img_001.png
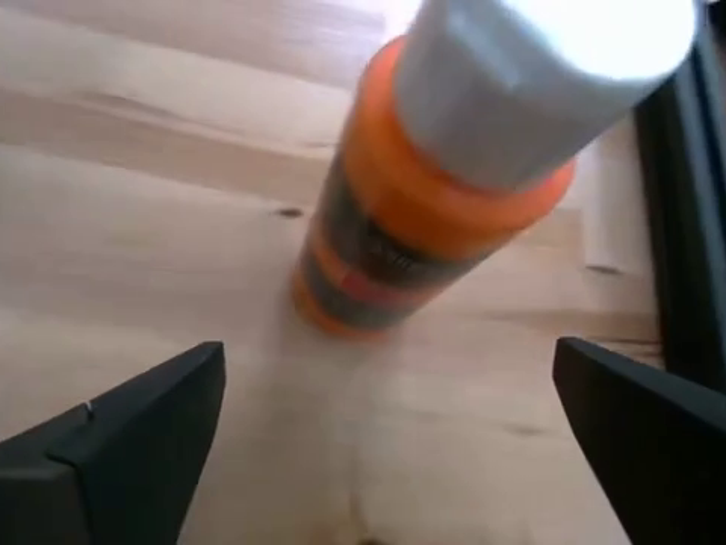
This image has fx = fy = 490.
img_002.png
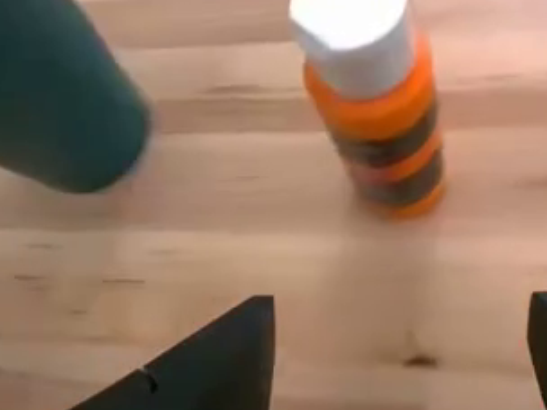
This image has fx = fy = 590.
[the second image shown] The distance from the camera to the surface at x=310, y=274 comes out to 21.5 cm.
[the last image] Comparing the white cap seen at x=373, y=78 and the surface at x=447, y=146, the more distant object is the surface at x=447, y=146.
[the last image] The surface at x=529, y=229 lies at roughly 19.5 cm from the camera.
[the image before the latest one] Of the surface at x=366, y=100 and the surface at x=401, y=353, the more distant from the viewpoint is the surface at x=401, y=353.
